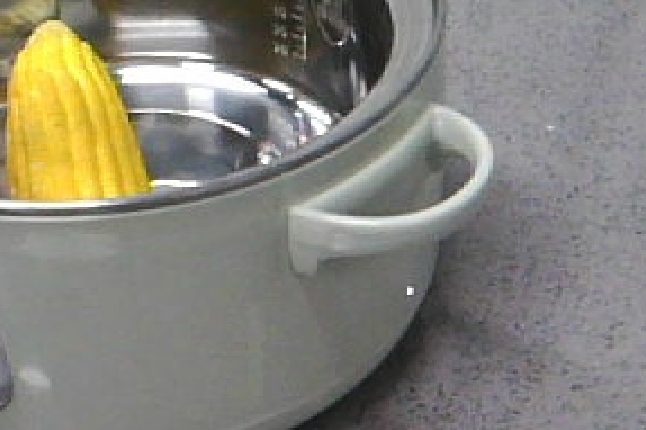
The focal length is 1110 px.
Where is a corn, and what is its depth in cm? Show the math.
Pixel: (73, 147)
Endpoints: (7, 110), (124, 110)
Apparent size = 124 - 7 = 117 px
True size ≈ 4.4 cm
Distance = focal length × true size / apparent size = 1110 × 4.4 / 117 = 41.7 cm
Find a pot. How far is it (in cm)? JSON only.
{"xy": [174, 325], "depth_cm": 33.4}
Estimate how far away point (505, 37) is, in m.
0.621
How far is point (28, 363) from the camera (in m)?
0.337
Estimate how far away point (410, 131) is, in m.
0.350
